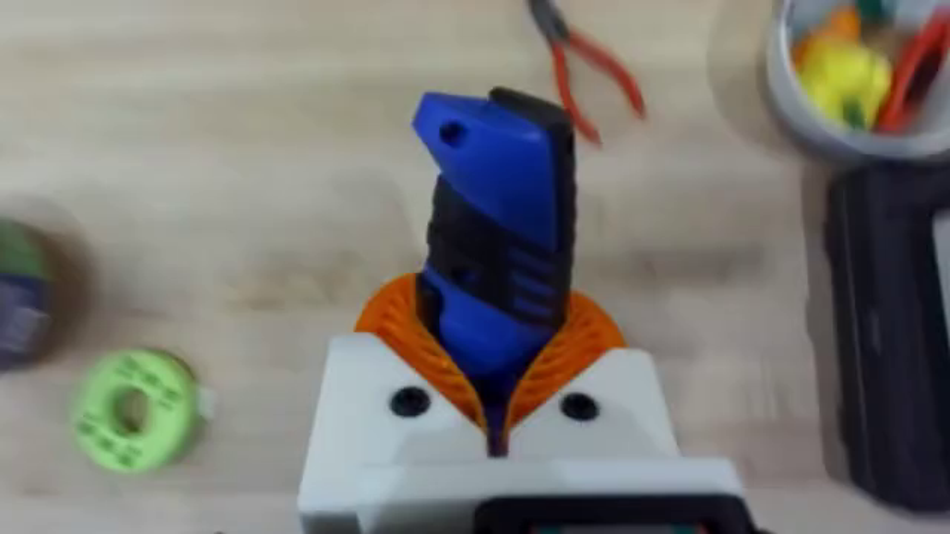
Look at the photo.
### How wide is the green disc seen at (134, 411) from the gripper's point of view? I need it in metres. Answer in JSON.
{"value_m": 0.091}

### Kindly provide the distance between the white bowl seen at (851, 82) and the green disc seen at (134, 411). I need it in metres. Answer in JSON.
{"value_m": 0.583}

